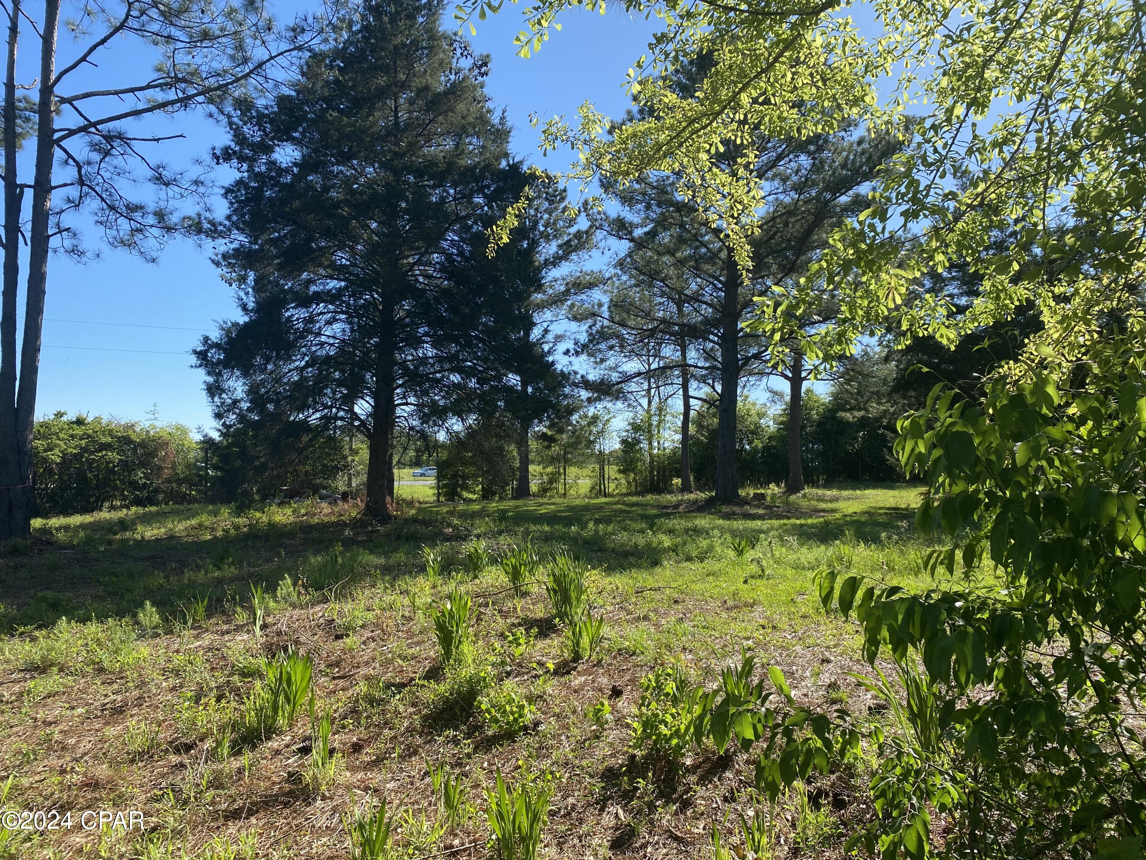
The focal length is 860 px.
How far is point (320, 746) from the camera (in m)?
3.78
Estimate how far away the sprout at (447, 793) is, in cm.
363.0
